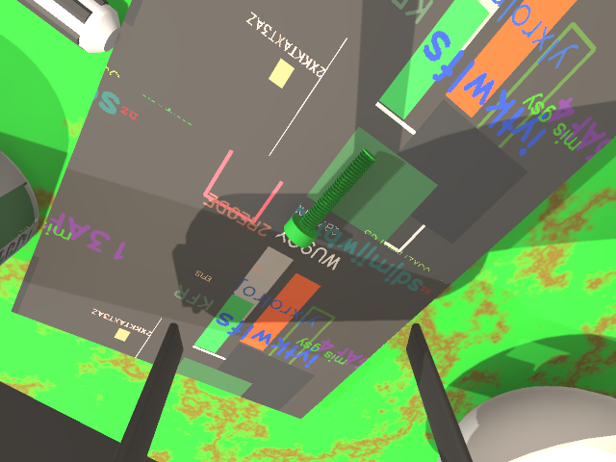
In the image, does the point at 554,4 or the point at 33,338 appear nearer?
the point at 554,4

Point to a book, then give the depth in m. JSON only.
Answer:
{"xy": [272, 138], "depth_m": 0.113}

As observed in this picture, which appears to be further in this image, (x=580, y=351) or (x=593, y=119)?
(x=580, y=351)

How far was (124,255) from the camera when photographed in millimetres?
133

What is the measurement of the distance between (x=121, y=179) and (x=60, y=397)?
14.6 cm

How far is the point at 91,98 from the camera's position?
0.115 m

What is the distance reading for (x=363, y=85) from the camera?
10.6cm

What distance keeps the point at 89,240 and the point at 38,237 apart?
29 mm

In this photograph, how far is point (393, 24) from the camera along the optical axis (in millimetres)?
99

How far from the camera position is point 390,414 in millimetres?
210

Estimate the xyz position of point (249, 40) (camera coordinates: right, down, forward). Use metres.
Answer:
(-0.016, -0.053, 0.099)

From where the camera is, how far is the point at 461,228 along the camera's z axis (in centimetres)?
13.4

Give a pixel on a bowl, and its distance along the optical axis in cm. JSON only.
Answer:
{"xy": [542, 426], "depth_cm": 15.5}

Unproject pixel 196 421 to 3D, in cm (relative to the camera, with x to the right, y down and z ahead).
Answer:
(-6.5, 11.1, 20.5)

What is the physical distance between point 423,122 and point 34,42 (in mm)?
122

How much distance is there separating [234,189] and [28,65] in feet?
0.238

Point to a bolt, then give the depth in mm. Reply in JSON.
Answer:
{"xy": [307, 224], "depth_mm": 121}

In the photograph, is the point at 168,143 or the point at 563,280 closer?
the point at 168,143

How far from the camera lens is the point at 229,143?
113 mm

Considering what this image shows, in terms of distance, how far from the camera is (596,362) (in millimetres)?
194
